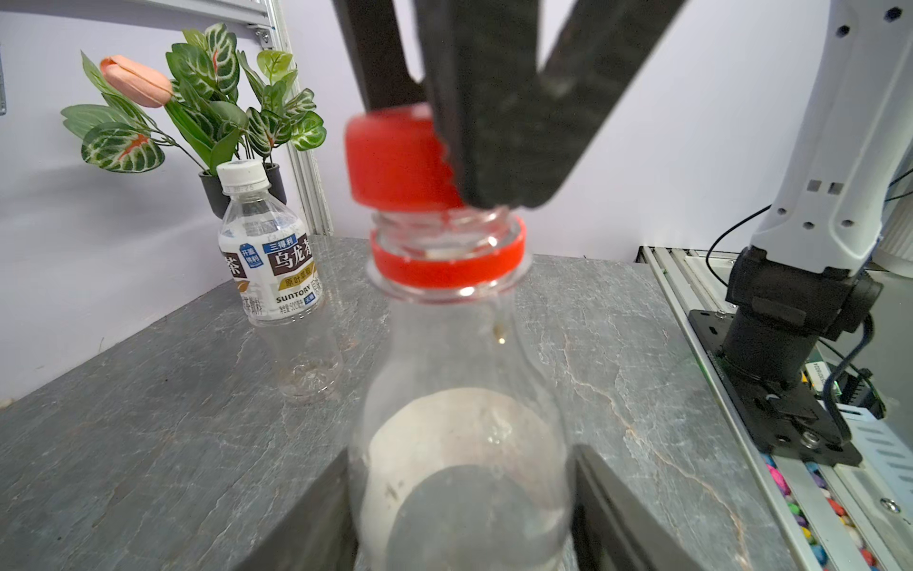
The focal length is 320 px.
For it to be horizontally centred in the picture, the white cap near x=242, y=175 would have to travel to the right.
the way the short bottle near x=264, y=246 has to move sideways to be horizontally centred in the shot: right.
